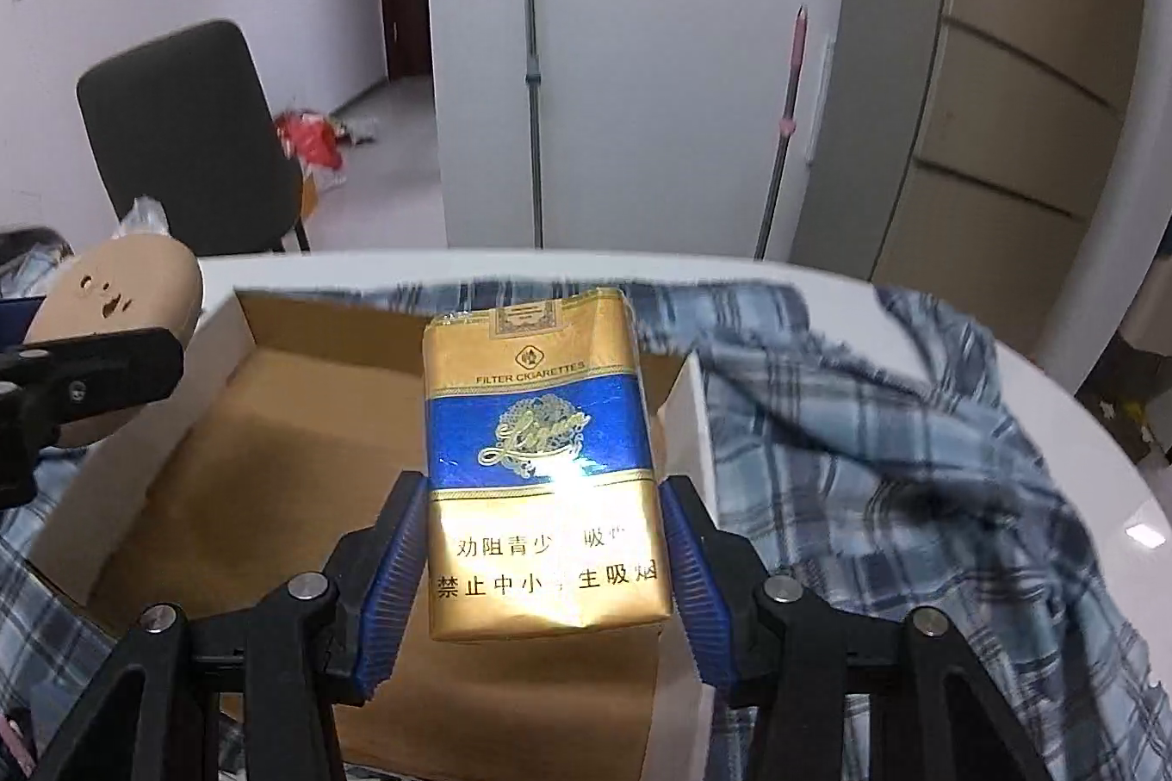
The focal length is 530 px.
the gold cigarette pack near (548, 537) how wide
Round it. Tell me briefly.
To fit around the gold cigarette pack near (548, 537), the fingers should spread 5 centimetres.
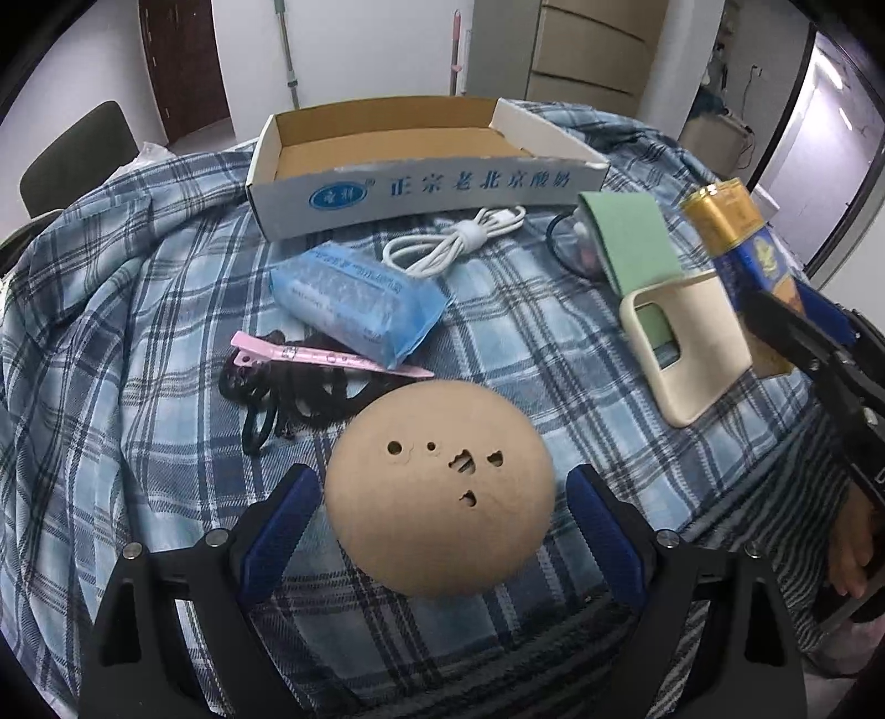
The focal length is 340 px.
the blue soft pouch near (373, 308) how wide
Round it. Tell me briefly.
To fit around the blue soft pouch near (373, 308), the fingers should spread 4 centimetres.
